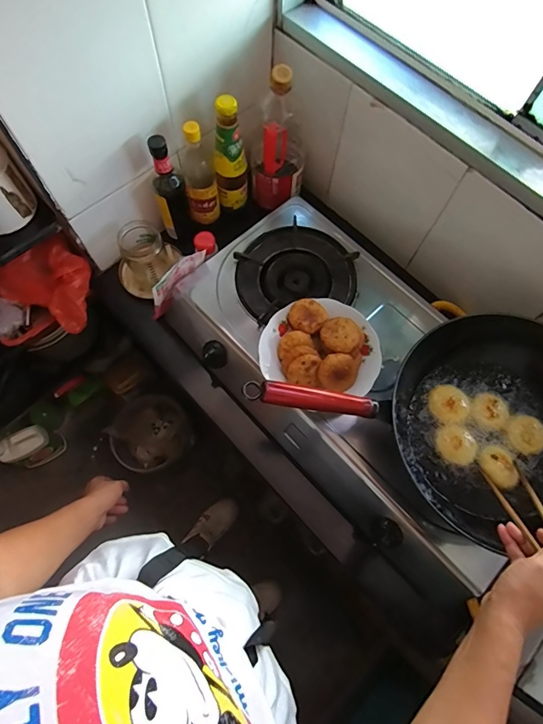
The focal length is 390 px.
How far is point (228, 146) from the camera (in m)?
0.732
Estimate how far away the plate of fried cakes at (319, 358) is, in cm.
65.6
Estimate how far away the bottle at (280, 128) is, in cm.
75.4
